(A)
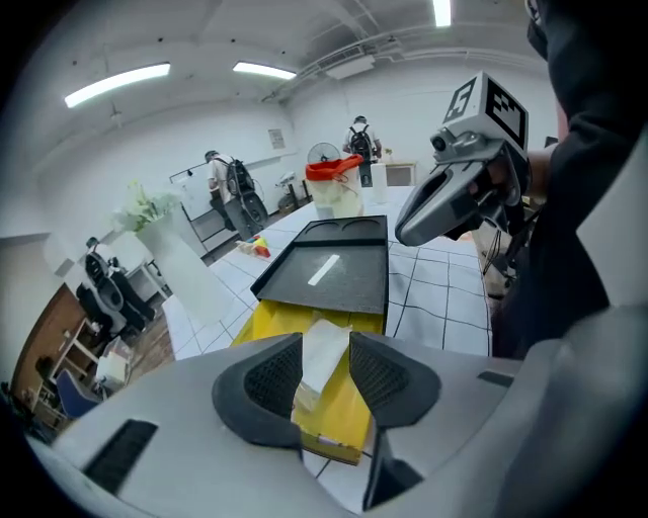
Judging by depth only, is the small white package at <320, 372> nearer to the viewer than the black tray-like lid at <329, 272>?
Yes
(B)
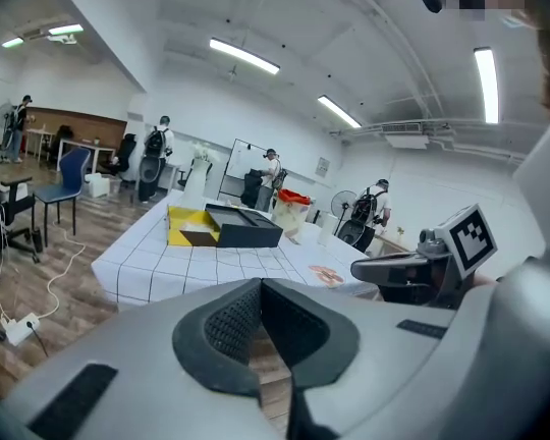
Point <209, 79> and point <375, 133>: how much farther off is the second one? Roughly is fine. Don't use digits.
Sixty-two centimetres
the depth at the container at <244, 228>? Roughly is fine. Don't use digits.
Forty-nine centimetres
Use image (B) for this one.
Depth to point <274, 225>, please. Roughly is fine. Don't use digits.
Sixty-three centimetres
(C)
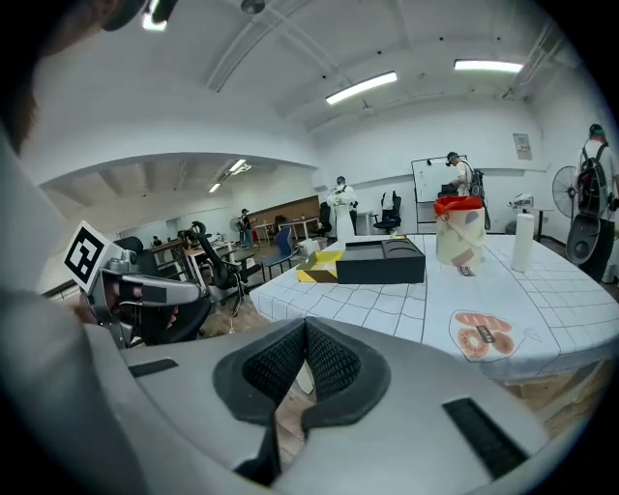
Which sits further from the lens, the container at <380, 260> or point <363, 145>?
Point <363, 145>
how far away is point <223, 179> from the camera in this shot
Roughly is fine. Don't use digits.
Four hundred sixty-six centimetres
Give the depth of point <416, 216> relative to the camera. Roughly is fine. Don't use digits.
Two hundred eighty-eight centimetres
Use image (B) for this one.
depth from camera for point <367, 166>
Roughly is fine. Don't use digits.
Four hundred four centimetres
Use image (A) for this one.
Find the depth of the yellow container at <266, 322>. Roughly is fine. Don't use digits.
Twenty-four centimetres
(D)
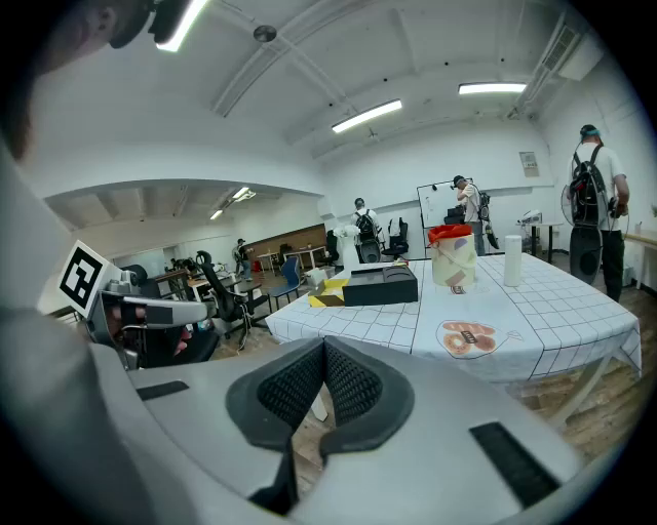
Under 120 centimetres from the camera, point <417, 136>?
No
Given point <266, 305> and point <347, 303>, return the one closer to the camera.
Point <347, 303>
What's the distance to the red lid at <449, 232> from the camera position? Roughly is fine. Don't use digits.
Forty-seven centimetres
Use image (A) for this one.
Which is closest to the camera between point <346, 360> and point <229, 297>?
Point <346, 360>
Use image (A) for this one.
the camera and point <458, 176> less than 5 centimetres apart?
No
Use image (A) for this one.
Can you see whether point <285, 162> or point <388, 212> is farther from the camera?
Point <285, 162>
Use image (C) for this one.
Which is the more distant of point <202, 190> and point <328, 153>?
Point <202, 190>
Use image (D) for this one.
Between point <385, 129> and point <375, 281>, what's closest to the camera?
Point <375, 281>
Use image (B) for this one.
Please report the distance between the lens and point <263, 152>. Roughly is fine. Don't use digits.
Three hundred sixty-seven centimetres
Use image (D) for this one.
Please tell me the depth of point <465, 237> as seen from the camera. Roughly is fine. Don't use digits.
Forty-five centimetres
